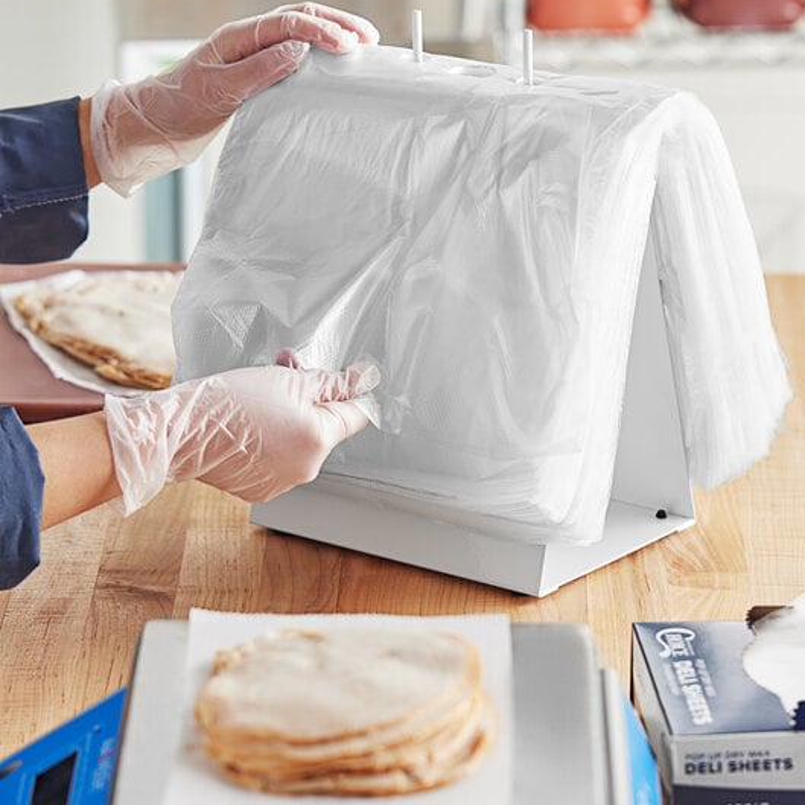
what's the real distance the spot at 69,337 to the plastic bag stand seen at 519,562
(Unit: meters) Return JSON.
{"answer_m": 0.487}
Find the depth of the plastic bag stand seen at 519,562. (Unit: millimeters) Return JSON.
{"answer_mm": 1558}
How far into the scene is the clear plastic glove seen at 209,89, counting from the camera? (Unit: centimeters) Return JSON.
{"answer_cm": 169.7}
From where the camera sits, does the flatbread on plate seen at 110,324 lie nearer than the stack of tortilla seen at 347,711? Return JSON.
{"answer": false}
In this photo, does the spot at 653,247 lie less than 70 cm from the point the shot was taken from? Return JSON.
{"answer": false}
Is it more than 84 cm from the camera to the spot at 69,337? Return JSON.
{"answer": true}
